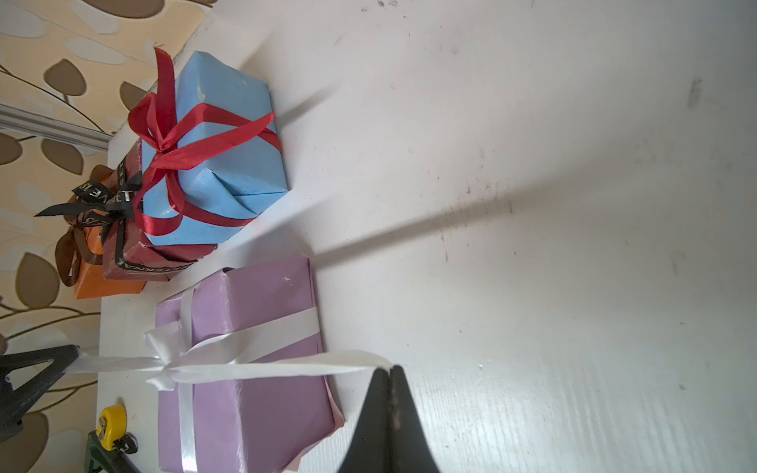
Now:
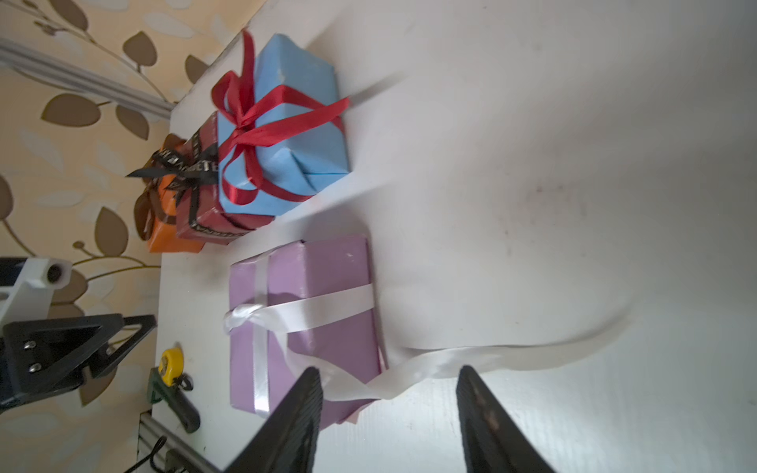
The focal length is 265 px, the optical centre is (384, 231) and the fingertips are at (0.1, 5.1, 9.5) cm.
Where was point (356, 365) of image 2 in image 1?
[297, 400]
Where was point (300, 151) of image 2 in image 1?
[225, 172]
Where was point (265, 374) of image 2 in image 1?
[191, 427]
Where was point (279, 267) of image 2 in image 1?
[202, 301]
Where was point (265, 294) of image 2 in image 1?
[190, 333]
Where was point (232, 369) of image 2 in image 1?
[161, 426]
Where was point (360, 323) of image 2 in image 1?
[302, 351]
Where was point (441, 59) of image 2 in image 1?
[371, 69]
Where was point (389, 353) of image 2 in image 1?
[337, 380]
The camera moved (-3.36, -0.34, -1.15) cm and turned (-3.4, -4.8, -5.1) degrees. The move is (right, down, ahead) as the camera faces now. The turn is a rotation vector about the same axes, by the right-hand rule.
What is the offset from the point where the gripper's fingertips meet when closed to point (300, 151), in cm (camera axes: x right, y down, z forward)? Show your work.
In image 1: (225, 172)
Lens distortion: small
Corrected for the turn = (225, 172) rotated by (3.4, 4.8, 5.1) degrees = (258, 146)
Shift in x = 258 - 300 = -42 px
Pixels from centre = 258 - 384 = -126 px
Depth = (focal length × move right - pixels from centre × move ahead) / shift = (265 × (-3.36) - (-126) × (-1.15)) / (-42) = (-890.4 - 144.9) / (-42) = -1035.3 / (-42) = 24.6 cm
Right of the camera ≈ -7.8 cm
Down from the camera ≈ -6.9 cm
Offset = (right, down, depth) - fingertips = (-7.8, -6.9, 24.6) - (0.1, 5.1, 9.5) = (-7.9, -12.0, 15.1) cm
Between the fingers? no
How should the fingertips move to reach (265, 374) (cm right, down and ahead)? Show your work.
In image 1: (191, 427)
Lens distortion: small
Corrected for the turn = (191, 427) rotated by (3.4, 4.8, 5.1) degrees = (215, 379)
Shift in x = 215 - 265 = -50 px
Pixels from centre = 215 - 384 = -169 px
Depth = (focal length × move right - pixels from centre × move ahead) / shift = (265 × (-3.36) - (-169) × (-1.15)) / (-50) = (-890.4 - 194.35) / (-50) = -1084.75 / (-50) = 21.7 cm
Right of the camera ≈ -9.7 cm
Down from the camera ≈ 11.0 cm
Offset = (right, down, depth) - fingertips = (-9.7, 11.0, 21.7) - (0.1, 5.1, 9.5) = (-9.8, 5.9, 12.2) cm
Between the fingers? no
